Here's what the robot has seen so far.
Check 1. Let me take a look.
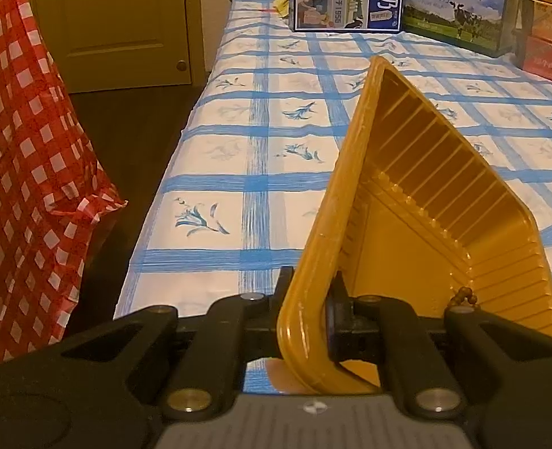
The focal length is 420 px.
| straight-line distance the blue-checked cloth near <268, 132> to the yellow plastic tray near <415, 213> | 10.0 inches |
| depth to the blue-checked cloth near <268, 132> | 20.8 inches |
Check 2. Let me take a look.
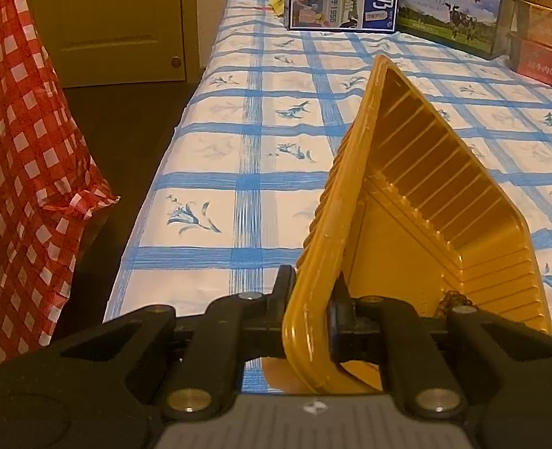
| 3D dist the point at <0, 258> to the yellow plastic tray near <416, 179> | 23.1 inches |
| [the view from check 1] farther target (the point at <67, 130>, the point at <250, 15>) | The point at <250, 15> |
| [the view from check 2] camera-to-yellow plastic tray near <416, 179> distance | 13.2 inches |
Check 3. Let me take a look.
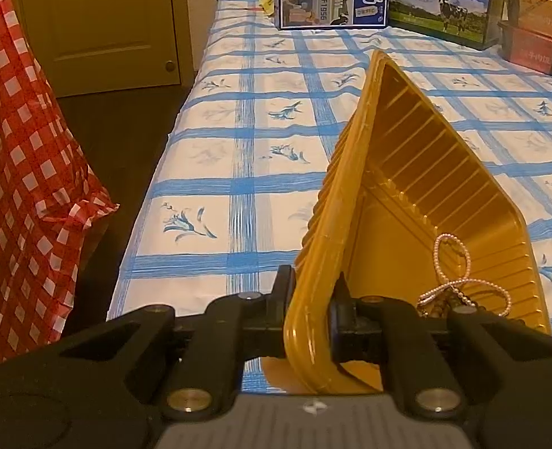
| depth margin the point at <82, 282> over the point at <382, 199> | 25.7 inches |
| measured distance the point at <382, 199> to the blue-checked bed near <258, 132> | 10.4 inches |
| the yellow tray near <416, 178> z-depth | 13.0 inches |
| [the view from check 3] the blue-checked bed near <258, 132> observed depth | 21.0 inches |
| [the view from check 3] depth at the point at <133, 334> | 3.1 inches |
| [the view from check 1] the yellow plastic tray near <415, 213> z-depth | 13.2 inches |
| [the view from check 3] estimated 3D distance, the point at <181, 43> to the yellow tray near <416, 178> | 68.7 inches |
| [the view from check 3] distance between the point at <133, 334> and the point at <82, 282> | 39.4 inches |
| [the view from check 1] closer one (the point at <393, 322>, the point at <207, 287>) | The point at <393, 322> |
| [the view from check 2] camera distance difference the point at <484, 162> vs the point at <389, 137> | 6.3 inches |
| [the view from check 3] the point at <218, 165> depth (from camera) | 18.7 inches |
